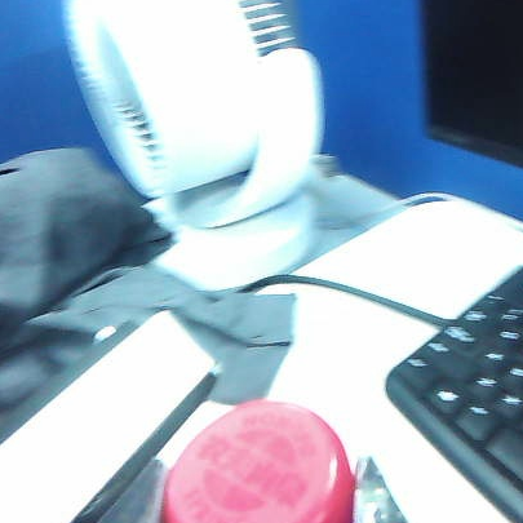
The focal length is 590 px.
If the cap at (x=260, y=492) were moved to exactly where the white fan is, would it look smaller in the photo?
yes

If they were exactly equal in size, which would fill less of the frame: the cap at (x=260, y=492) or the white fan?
the white fan

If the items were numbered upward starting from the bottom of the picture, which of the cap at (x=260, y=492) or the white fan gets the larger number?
the white fan

